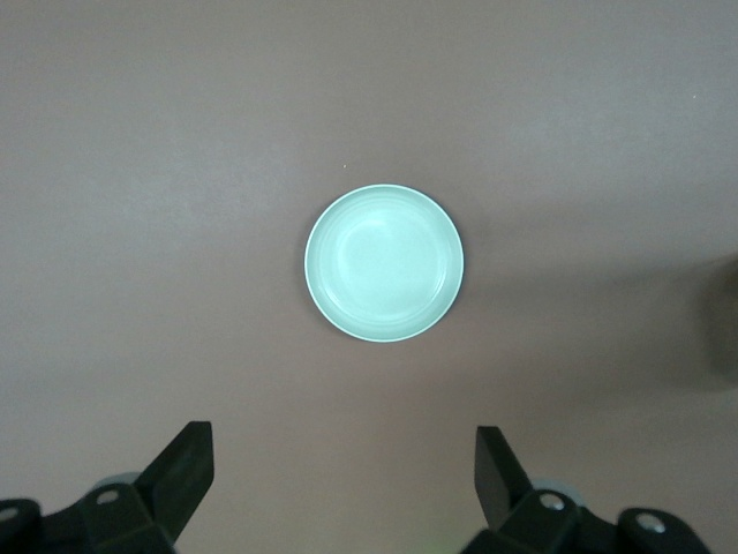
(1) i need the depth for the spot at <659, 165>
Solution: I'd estimate 0.515 metres.
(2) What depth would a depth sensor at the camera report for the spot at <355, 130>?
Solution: That's 0.521 metres.
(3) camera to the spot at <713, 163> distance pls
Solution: 0.513 metres.
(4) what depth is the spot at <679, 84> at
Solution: 0.502 metres, roughly.
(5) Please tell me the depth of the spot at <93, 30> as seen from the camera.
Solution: Estimated at 0.510 metres.
